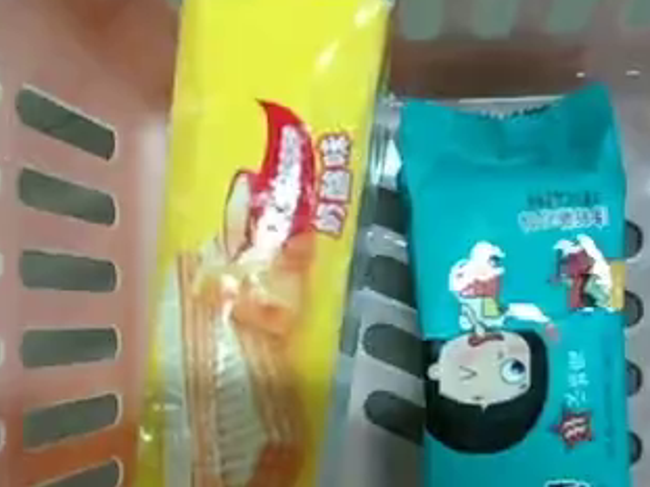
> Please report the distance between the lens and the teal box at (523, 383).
176 mm.
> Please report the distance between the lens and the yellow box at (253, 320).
125 mm.
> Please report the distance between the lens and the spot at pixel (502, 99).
214 mm.
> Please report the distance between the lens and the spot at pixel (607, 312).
176 mm.
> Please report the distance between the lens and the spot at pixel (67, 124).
188 mm.
